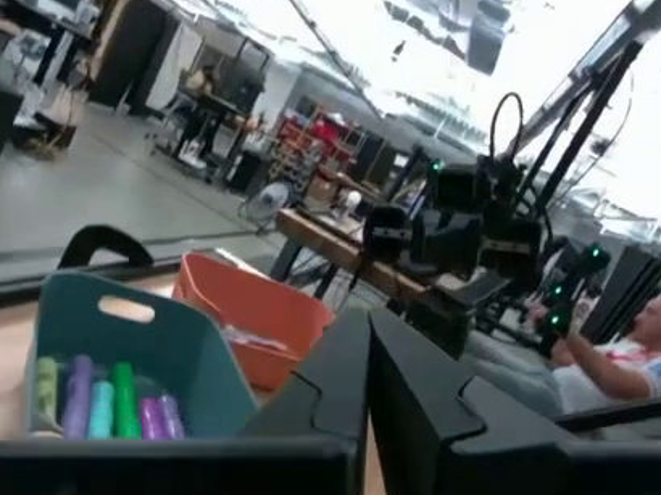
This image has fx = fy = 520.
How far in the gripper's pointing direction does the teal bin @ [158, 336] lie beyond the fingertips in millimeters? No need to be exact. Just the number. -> 306
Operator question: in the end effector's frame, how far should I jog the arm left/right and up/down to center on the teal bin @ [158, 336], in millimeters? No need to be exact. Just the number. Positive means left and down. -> (+158, +177)
